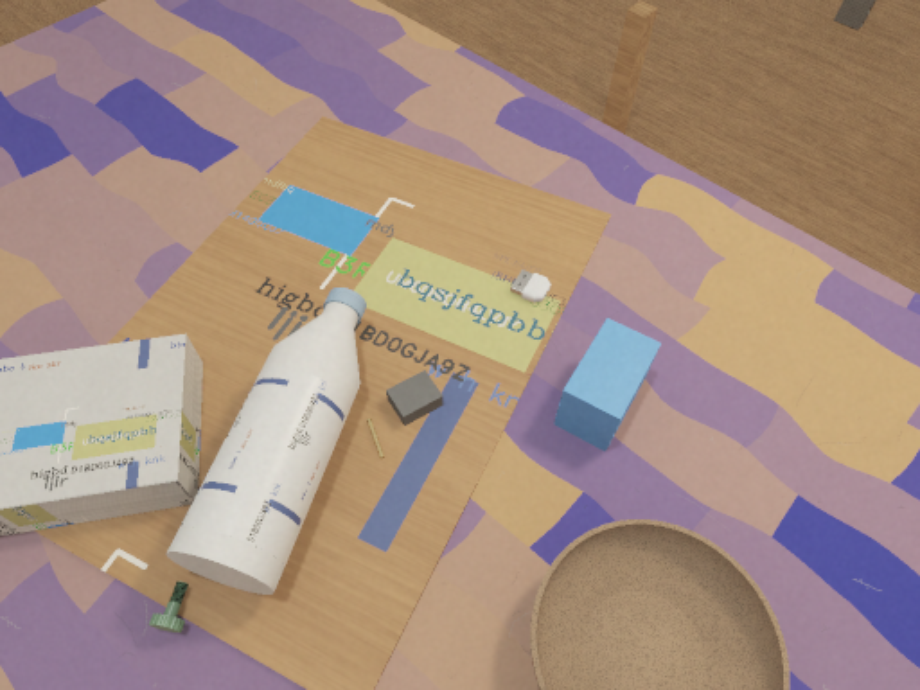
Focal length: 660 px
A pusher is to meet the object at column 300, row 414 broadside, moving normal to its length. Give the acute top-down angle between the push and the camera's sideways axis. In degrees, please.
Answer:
14 degrees
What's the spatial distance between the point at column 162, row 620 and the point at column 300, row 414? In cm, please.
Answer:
14.3 cm
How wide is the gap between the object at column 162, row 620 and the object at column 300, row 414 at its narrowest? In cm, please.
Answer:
0.7 cm
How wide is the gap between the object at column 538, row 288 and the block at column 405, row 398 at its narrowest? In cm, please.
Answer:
10.9 cm
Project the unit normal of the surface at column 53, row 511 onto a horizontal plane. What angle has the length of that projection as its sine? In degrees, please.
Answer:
90 degrees
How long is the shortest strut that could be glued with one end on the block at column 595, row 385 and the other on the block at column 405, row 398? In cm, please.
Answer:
8.3 cm
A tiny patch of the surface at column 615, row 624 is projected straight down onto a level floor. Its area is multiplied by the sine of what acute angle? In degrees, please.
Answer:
90 degrees
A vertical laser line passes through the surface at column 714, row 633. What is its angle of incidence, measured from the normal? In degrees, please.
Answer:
27 degrees
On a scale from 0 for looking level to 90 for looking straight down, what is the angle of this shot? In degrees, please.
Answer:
56 degrees
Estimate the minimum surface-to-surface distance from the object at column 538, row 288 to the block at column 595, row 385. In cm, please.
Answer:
6.3 cm
